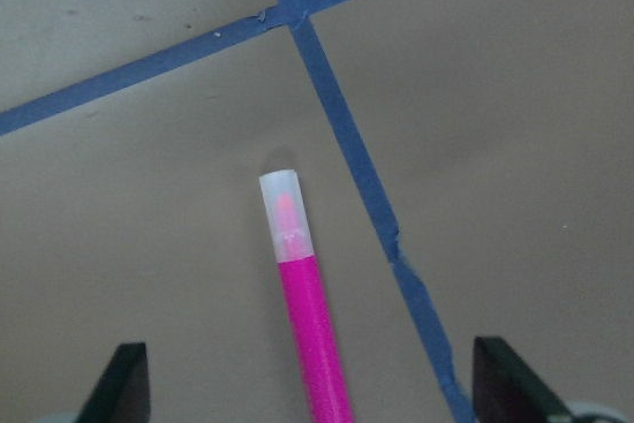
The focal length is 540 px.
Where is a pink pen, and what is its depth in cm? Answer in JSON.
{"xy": [323, 376], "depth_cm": 20.3}
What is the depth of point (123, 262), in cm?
22.2
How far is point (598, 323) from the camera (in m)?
0.211
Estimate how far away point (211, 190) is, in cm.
22.5
